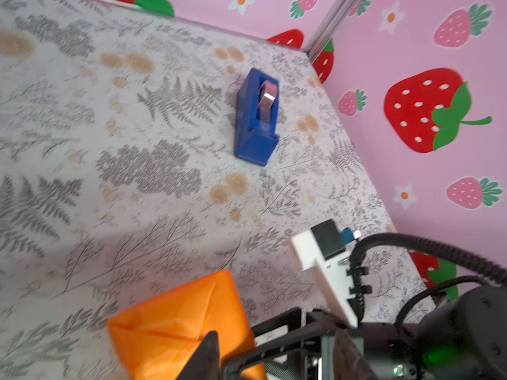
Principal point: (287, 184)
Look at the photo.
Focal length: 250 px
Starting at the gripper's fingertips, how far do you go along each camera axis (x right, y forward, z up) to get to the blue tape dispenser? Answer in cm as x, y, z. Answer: -3.7, 32.1, 16.9
